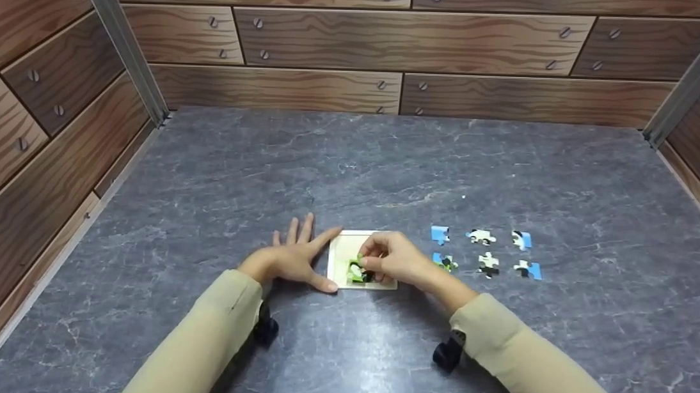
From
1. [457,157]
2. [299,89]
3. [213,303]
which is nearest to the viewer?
[213,303]

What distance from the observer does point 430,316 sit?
50.0 cm

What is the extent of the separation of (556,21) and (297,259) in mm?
662

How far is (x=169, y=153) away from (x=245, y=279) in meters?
0.458

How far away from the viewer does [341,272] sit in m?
0.548

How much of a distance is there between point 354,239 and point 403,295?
0.125 m

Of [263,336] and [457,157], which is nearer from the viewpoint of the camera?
[263,336]

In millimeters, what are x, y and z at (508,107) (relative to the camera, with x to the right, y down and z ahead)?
(371, -209, 810)

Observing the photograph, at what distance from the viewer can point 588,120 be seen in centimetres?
82.3

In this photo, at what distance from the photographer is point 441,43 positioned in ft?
2.354

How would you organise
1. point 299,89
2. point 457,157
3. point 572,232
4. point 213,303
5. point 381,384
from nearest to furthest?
point 213,303, point 381,384, point 572,232, point 457,157, point 299,89

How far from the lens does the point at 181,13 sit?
0.719 metres

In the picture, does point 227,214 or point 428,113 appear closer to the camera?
point 227,214

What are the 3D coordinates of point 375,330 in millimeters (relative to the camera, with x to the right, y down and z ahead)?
(36, 189, 488)

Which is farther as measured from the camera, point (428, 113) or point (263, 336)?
point (428, 113)

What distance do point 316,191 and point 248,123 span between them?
28.4cm

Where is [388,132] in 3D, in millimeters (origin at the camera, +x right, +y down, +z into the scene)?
(88, -144, 791)

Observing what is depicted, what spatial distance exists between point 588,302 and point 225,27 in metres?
0.829

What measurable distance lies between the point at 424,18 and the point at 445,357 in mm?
609

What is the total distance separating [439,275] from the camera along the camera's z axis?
0.436m

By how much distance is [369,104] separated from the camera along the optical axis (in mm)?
830

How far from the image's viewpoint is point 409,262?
45.5 cm

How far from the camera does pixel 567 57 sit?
71.8 cm
